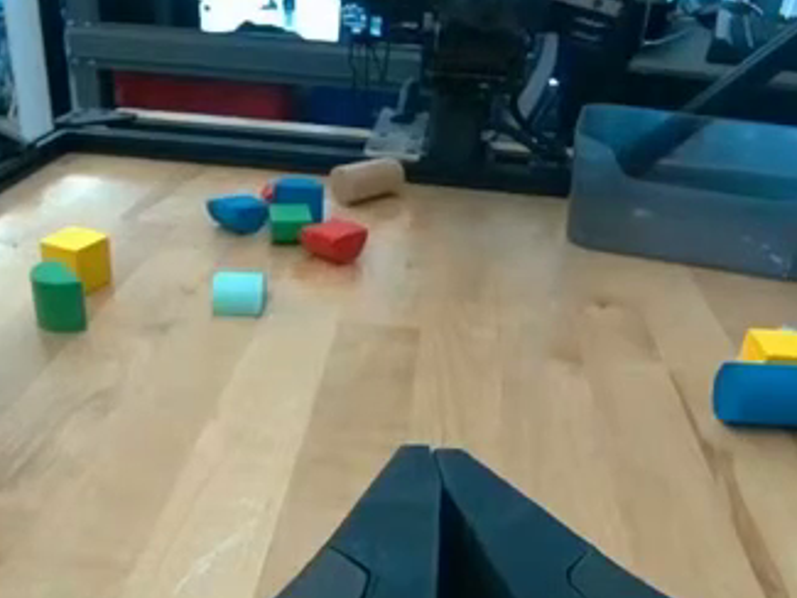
How far is the yellow block at (x=773, y=346) from the end of the gripper fingers? (Unit: millimetres) Digits only.
Answer: 350
For alignment with the yellow cube at (x=74, y=248), is a left correction of the hand required?
Answer: Yes.
Determine the axial distance between the fingertips and the yellow cube at (x=74, y=248). (Unit: millimetres) Digits only.
Answer: 346
